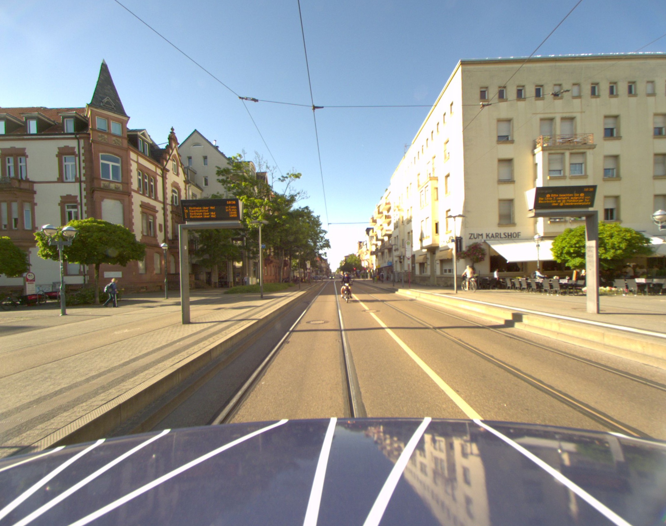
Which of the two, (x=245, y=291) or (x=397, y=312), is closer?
(x=397, y=312)

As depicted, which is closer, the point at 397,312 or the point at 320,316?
the point at 320,316

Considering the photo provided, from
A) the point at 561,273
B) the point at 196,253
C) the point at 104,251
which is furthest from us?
the point at 196,253

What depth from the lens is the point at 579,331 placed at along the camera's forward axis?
576cm

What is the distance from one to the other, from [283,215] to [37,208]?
66.6 ft

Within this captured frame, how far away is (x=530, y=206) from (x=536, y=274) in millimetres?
14096

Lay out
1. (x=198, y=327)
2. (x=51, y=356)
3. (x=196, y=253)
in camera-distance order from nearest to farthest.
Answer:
1. (x=51, y=356)
2. (x=198, y=327)
3. (x=196, y=253)

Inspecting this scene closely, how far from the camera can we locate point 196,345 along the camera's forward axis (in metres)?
5.56

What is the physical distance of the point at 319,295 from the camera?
22793mm

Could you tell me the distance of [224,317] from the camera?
9703 mm

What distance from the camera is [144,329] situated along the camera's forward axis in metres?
8.24

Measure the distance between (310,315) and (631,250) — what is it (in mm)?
18138

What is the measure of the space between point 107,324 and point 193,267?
31.3 m

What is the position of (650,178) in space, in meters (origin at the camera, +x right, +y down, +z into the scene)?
(25.79, -6.76, 22.88)

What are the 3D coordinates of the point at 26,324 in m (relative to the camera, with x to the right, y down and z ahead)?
(-11.49, 2.33, 10.36)

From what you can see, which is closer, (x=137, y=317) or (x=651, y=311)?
(x=651, y=311)

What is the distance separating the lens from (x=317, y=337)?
7.37 meters

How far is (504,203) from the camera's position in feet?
76.1

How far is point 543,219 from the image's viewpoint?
7540 mm

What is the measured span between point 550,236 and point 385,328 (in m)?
21.7

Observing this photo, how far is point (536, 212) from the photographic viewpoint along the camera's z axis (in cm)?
750

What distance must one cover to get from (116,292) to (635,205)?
37.7 meters

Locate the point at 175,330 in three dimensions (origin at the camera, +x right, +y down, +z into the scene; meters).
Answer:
(-4.35, 1.88, 7.59)
